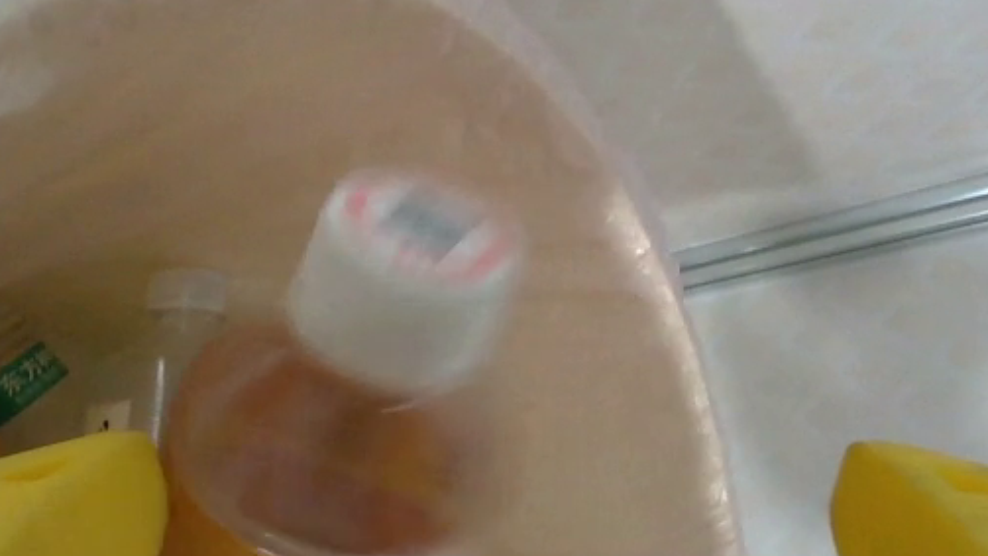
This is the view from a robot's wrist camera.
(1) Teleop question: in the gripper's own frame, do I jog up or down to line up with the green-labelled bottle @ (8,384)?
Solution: down
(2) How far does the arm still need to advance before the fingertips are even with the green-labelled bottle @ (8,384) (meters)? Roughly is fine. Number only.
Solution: 0.17
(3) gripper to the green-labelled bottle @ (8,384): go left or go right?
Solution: left
